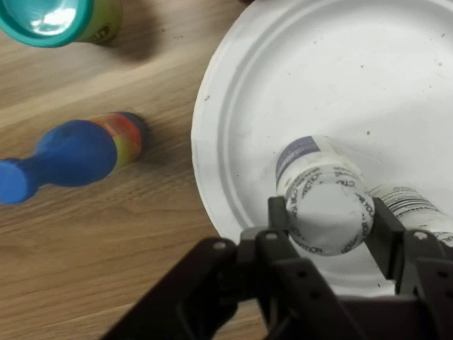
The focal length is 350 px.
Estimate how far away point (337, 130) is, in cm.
22.6
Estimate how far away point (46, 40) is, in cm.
16.7
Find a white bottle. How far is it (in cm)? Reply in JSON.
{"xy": [321, 184], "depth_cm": 14.8}
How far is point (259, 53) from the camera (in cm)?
20.1
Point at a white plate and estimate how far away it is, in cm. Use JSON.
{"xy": [415, 78], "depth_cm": 21.5}
